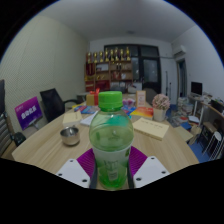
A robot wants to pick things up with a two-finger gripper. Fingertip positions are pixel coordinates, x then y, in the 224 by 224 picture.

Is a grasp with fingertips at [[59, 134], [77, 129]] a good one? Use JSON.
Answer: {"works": false, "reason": "slips"}

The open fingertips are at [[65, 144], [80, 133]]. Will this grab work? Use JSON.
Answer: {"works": true}

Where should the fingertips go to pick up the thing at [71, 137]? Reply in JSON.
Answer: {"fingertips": [[60, 139], [80, 135]]}

